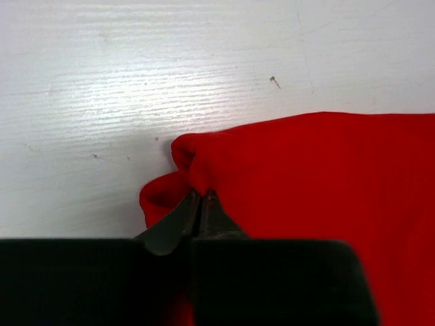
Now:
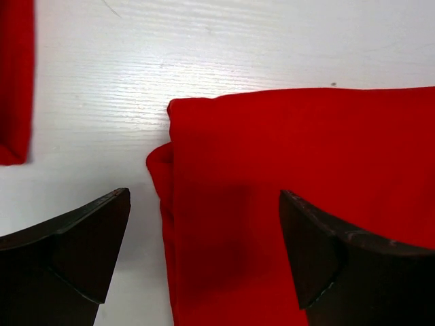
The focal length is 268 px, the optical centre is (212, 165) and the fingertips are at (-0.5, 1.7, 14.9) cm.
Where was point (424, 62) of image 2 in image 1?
[370, 36]
